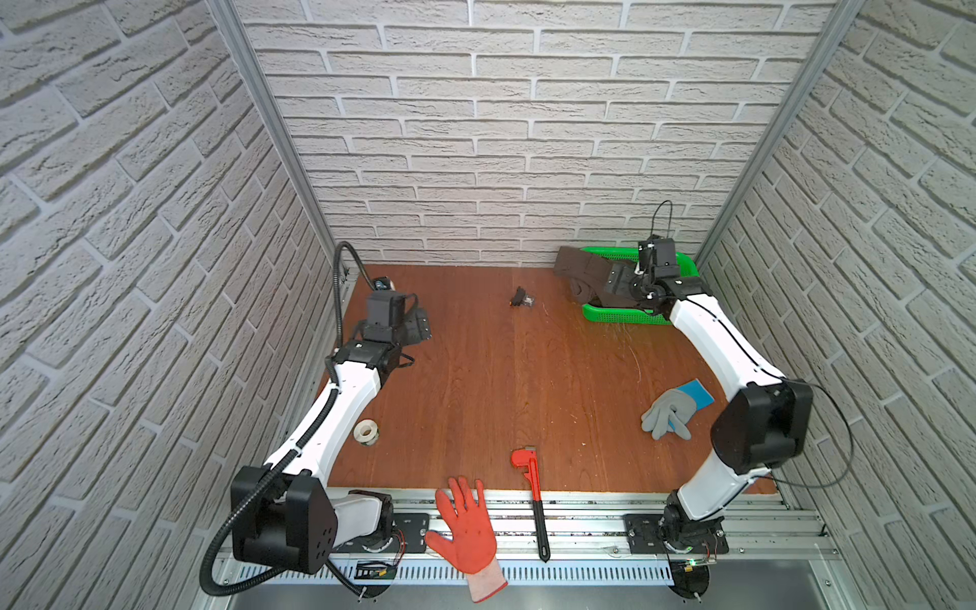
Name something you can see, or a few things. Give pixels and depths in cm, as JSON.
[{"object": "small black metal object", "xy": [520, 298], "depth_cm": 114.7}]
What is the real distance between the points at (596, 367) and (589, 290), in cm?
21.4
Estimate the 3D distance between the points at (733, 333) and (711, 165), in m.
0.67
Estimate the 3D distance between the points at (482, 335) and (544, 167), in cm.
49.9
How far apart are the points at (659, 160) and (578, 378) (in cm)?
62.7
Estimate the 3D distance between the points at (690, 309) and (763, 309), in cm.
52.9
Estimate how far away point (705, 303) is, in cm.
59.3
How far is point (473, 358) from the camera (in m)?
1.03
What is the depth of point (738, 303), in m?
1.05
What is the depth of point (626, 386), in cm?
98.7
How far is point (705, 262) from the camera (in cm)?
122.0
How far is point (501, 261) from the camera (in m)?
1.26
